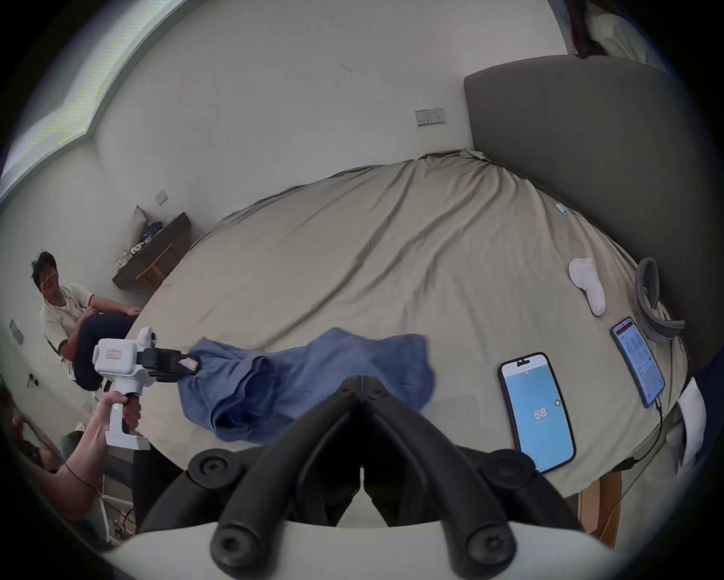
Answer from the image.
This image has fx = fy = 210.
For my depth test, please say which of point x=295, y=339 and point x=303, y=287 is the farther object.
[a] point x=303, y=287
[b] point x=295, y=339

a

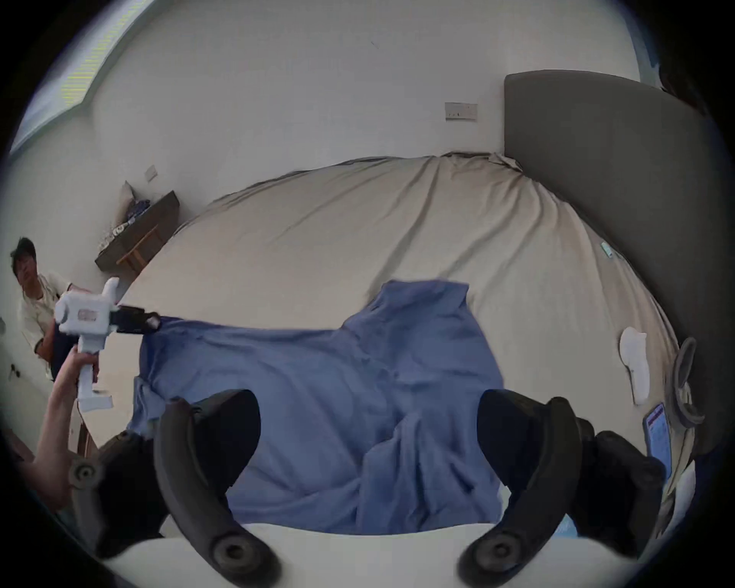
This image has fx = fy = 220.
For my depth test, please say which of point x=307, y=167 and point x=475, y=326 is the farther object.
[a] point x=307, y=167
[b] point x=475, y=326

a

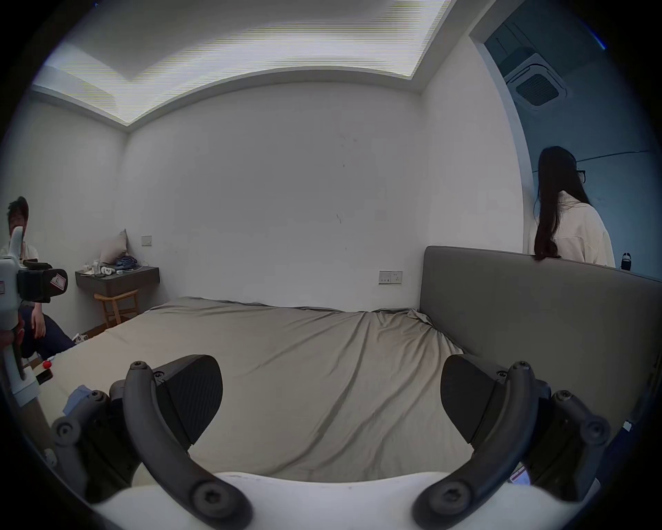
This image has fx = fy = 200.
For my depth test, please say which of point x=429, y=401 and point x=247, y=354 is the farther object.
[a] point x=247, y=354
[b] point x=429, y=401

a

